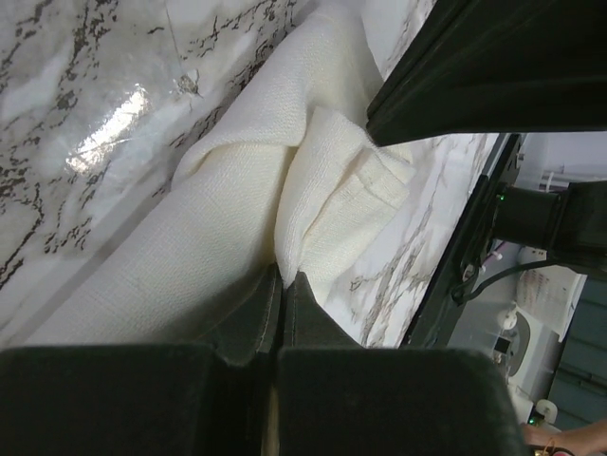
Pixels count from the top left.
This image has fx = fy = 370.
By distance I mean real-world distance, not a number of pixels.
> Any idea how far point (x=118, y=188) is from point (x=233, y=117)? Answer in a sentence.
The distance is about 3.8 centimeters.
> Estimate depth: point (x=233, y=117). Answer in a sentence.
Point (x=233, y=117) sits about 11.1 centimeters away.
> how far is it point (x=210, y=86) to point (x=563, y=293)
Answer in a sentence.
I'd say 76.3 centimeters.
